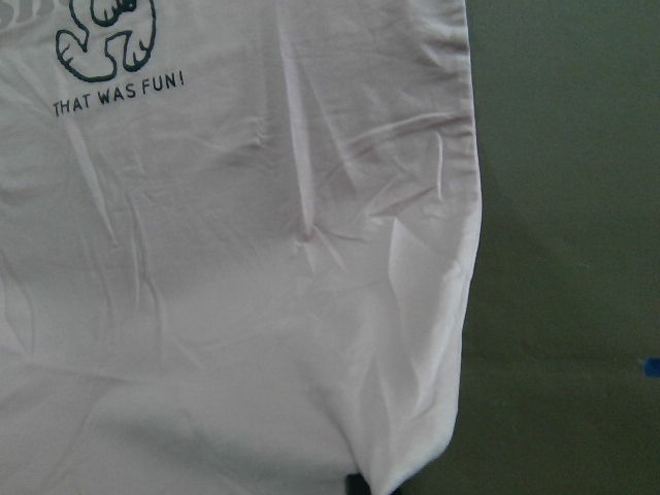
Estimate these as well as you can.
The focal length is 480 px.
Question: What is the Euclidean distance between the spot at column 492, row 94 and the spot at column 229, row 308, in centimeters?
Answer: 20.6 cm

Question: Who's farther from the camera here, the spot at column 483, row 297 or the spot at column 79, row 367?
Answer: the spot at column 79, row 367

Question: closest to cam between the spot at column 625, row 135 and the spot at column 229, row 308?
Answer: the spot at column 625, row 135

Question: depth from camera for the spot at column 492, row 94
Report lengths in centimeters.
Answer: 27.8 cm

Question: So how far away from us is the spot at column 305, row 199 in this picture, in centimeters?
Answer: 30.1 cm

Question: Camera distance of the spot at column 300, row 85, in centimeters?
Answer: 29.9 cm

